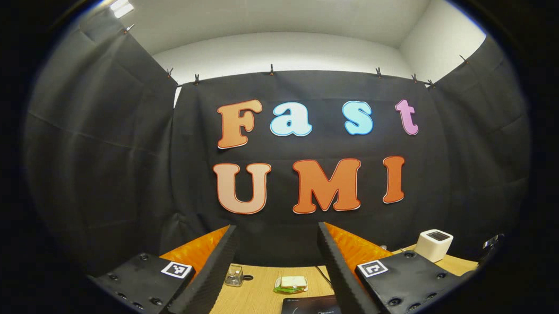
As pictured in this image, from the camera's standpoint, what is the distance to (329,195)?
85.5cm

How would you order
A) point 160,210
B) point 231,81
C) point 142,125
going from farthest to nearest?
1. point 231,81
2. point 160,210
3. point 142,125

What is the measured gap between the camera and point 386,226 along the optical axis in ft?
2.599

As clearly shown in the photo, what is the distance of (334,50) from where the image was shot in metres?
1.923

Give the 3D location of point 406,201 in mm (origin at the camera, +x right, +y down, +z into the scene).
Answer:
(798, 325, 807)

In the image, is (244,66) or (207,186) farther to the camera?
(244,66)

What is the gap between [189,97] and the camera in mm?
1030

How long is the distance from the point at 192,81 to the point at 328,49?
1.966 meters

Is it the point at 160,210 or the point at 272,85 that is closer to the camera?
the point at 160,210

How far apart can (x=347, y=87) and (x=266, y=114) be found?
1.962 ft

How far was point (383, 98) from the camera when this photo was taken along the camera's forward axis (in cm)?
94.5

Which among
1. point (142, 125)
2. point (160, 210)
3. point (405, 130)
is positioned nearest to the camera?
point (142, 125)

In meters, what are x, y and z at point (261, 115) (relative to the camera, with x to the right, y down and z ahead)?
(-0.106, -0.288, 1.001)

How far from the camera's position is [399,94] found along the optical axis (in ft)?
3.060

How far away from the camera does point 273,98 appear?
1.023 metres

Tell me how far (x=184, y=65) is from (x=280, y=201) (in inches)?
100.13

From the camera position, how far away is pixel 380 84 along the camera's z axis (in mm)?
973

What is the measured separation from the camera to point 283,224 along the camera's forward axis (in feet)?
2.760

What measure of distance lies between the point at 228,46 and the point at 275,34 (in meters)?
0.762

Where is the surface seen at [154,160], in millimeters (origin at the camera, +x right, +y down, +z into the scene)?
(-695, 32, 763)

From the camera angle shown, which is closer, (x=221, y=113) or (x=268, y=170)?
(x=268, y=170)

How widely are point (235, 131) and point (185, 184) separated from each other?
0.486 metres

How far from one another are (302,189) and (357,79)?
0.928 metres
